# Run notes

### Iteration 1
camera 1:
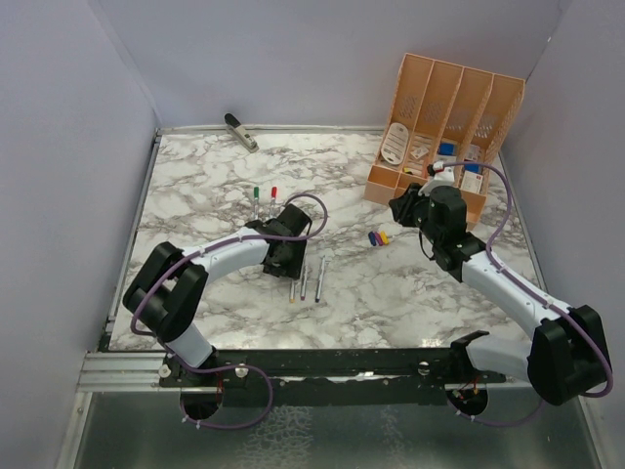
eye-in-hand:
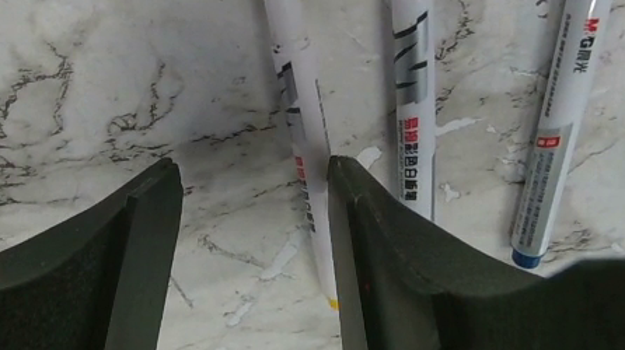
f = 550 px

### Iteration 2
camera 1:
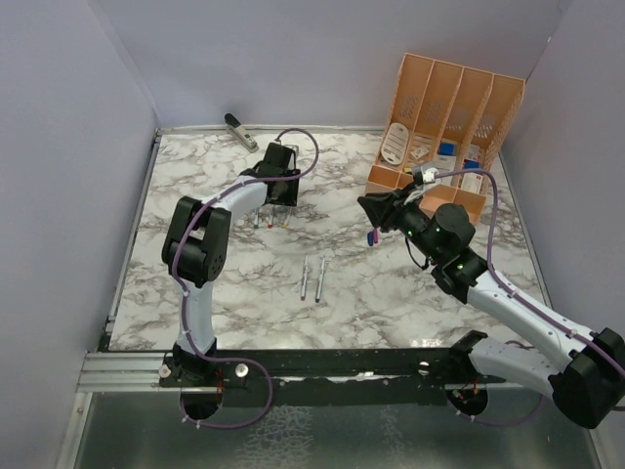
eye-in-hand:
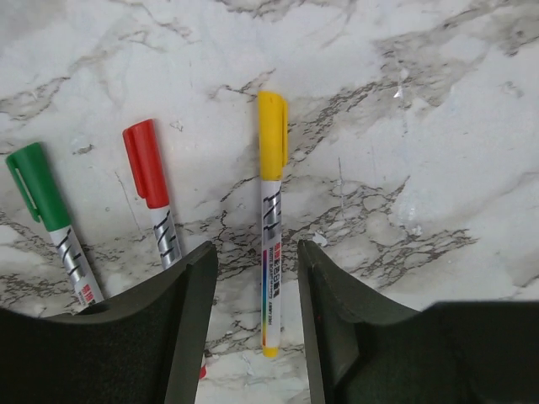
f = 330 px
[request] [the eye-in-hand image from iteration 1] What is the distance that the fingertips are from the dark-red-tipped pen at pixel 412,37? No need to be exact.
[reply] 5 cm
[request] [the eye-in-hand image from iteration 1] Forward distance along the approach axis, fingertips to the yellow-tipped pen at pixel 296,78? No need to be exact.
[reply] 1 cm
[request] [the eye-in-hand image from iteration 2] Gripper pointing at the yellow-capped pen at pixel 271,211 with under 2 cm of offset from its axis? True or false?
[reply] True
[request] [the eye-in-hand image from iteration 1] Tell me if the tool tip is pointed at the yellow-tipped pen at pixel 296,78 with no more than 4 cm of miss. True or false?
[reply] True
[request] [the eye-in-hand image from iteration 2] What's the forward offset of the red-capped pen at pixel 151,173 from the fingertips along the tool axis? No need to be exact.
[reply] 3 cm
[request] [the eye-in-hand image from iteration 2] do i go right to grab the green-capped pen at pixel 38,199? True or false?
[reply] False
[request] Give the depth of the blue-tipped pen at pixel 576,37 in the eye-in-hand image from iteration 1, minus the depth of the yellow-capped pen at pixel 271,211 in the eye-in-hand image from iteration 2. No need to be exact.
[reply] -3 cm
